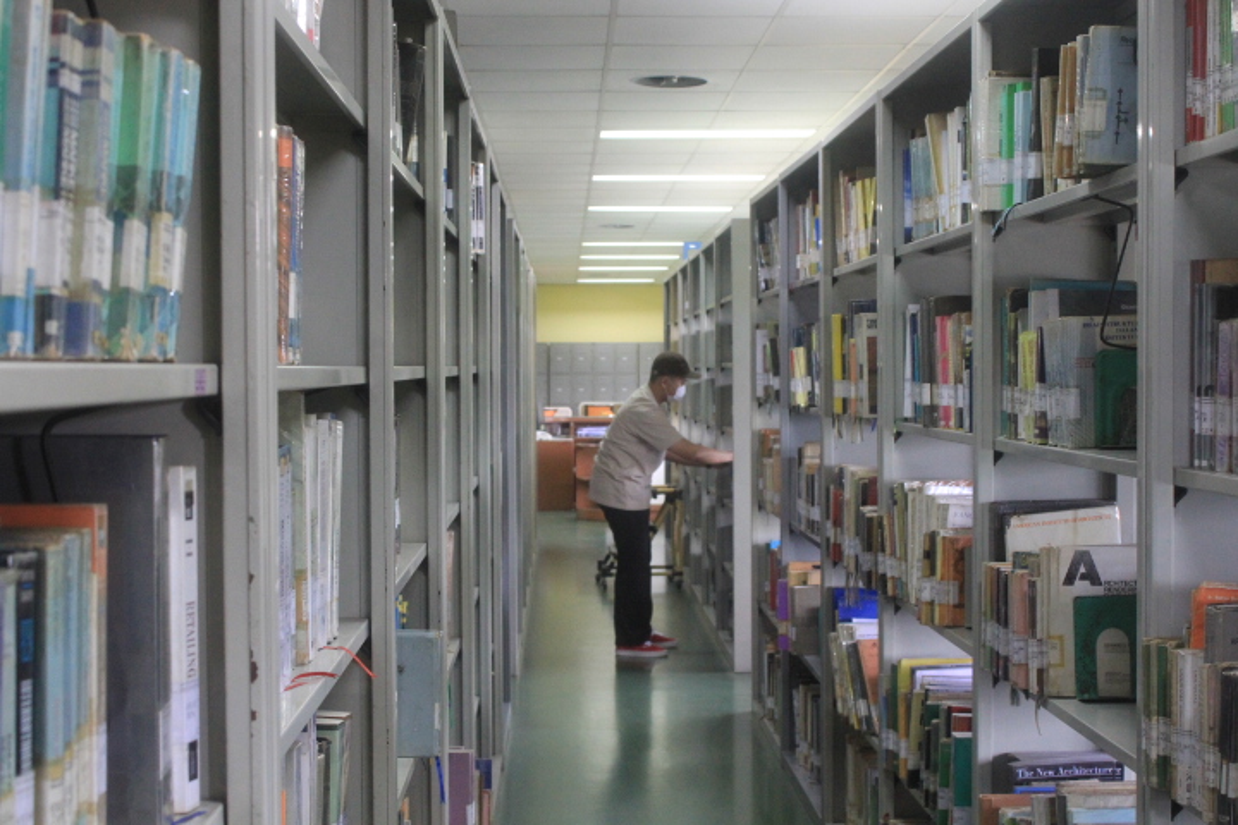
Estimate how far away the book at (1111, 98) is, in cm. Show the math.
Edge pixels: (1111, 25), (1106, 169)
Physical span ≈ 23.5 cm
Span in the image = √((1111 − 1106)² + (169 − 25)²) = 144 px
Focal length ≈ 1150 px
Depth = focal length × physical span / span in the image = 1150 × 23.5 / 144 = 187.7 cm
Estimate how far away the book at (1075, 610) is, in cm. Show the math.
Edge pixels: (1086, 545), (1086, 699)
Physical span ≈ 27.9 cm
Span in the image = 699 − 545 = 154 px
Depth = focal length × physical span / span in the image = 1150 × 27.9 / 154 = 208.3 cm
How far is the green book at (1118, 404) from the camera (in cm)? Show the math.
Edge pixels: (1115, 346), (1114, 448)
Physical span ≈ 17.9 cm
Span in the image = √((1115 − 1114)² + (448 − 346)²) = 102 px
Depth = focal length × physical span / span in the image = 1150 × 17.9 / 102 = 201.8 cm
